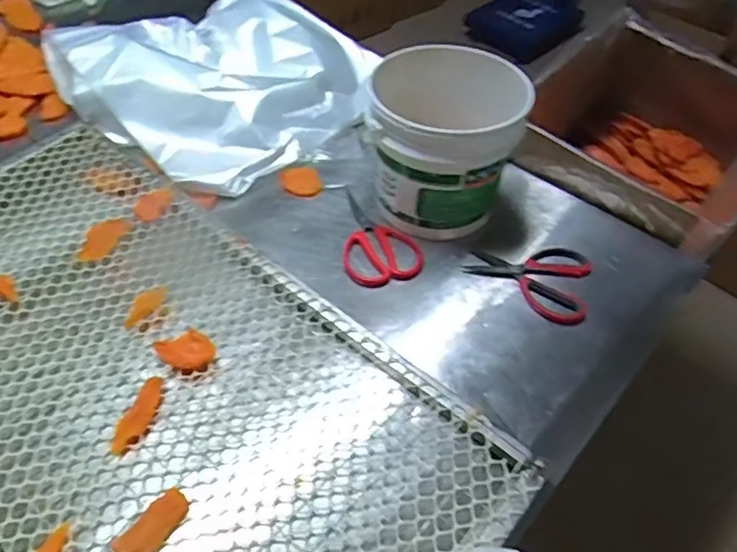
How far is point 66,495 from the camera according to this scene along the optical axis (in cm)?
53.4

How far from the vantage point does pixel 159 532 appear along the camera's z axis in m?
0.512

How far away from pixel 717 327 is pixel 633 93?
728mm

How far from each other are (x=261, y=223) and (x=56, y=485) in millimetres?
377

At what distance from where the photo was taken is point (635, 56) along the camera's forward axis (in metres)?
0.981

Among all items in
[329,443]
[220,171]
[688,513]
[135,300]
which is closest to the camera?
[329,443]

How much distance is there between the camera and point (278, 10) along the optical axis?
94.3 centimetres

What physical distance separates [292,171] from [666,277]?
0.511 meters

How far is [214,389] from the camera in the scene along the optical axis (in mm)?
614

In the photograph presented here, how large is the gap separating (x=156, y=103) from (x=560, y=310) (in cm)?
60.9

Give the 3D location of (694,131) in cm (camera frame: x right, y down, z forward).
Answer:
(57.0, -25.2, 101.6)

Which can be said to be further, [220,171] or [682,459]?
[682,459]

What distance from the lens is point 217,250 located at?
0.692 meters

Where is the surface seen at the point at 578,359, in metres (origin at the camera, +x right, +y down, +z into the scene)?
(0.239, 0.095, 0.662)

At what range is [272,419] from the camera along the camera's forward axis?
0.593m

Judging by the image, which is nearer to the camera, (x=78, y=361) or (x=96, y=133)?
(x=78, y=361)

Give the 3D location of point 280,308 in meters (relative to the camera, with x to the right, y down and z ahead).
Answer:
(-0.100, 0.037, 0.660)

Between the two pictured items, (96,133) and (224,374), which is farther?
(96,133)

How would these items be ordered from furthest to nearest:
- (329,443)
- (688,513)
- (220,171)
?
(688,513) > (220,171) > (329,443)

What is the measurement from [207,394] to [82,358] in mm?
140

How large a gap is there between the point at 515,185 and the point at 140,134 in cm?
53.6

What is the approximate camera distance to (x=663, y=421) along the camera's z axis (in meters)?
1.345

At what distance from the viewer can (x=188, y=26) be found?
0.905 meters
